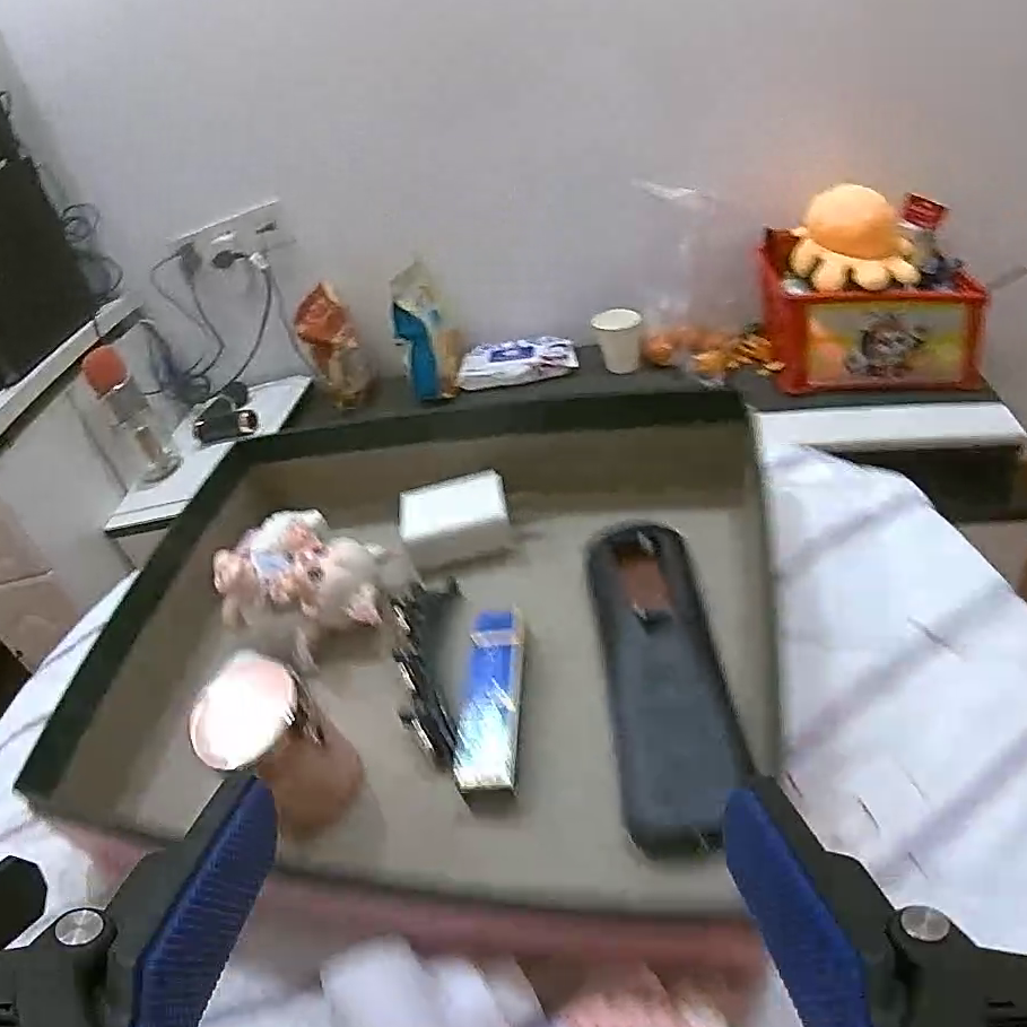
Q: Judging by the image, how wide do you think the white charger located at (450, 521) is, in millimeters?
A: 51 mm.
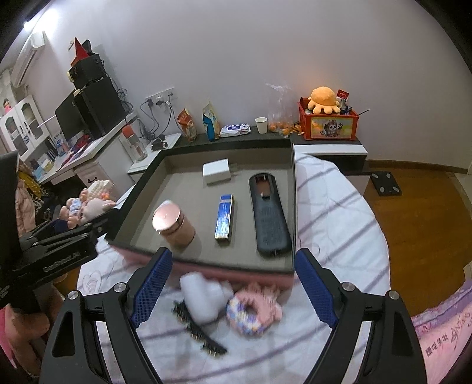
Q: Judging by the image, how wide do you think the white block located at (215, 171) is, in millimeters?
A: 49 mm.
